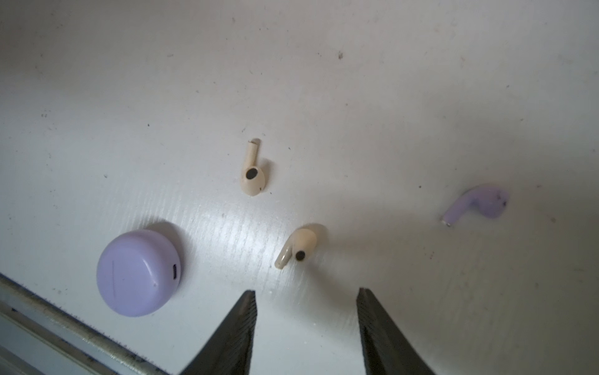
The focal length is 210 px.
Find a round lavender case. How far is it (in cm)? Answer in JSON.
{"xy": [138, 276], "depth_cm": 12.3}
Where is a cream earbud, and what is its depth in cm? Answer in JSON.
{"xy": [300, 245], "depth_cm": 12.2}
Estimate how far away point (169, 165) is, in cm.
14.1
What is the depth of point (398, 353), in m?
0.061
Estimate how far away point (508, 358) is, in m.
0.114
